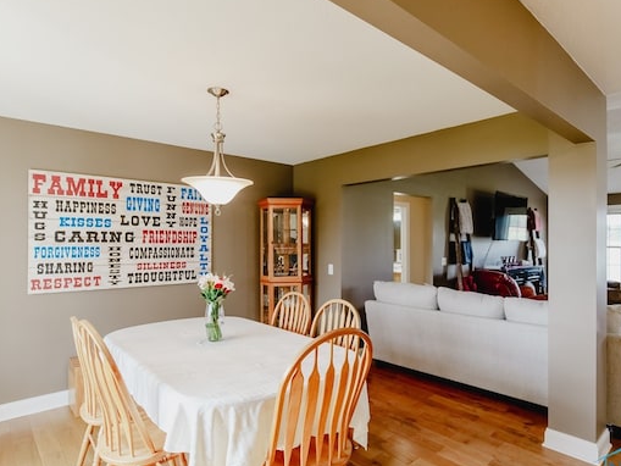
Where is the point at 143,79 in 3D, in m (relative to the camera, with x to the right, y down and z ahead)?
(-0.99, -0.91, 2.47)

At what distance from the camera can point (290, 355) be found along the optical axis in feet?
7.19

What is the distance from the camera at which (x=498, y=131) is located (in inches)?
116

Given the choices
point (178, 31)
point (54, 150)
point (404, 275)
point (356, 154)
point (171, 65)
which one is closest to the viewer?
point (178, 31)

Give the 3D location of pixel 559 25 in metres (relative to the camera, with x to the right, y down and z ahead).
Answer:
(1.12, -0.93, 1.71)

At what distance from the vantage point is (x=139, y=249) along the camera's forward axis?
3.81 m

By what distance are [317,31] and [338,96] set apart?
2.74 feet

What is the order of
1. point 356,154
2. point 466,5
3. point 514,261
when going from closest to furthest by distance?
point 466,5 < point 356,154 < point 514,261

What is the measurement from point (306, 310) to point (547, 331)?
5.96 ft

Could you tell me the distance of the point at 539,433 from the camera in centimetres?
261

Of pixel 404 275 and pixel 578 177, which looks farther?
pixel 404 275

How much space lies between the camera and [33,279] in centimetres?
334

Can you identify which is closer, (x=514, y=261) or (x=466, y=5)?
(x=466, y=5)

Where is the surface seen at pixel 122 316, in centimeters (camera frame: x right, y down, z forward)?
(-170, 76, 373)

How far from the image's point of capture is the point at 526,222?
718cm

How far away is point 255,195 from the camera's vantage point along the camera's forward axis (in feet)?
15.1

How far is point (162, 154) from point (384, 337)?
9.41 ft

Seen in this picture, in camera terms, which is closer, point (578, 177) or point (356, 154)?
point (578, 177)

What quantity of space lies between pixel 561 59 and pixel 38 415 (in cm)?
434

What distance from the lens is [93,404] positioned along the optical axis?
86.2 inches

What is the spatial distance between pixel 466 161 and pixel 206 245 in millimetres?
2686

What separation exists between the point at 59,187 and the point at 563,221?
12.6ft

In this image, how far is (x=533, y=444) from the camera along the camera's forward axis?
247 centimetres
